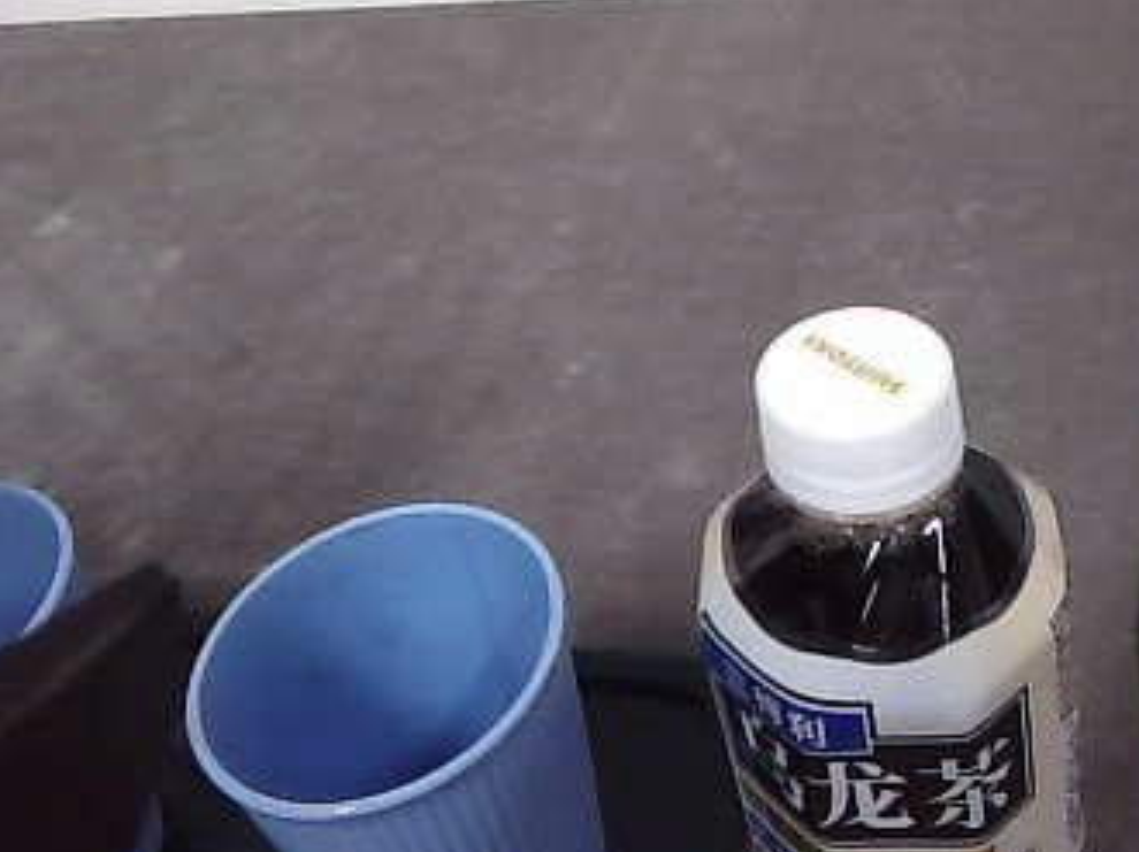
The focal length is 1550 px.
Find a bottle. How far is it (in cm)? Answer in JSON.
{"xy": [881, 577], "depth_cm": 23.4}
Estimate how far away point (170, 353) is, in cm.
61.8
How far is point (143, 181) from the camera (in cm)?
72.7
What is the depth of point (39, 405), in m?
0.605
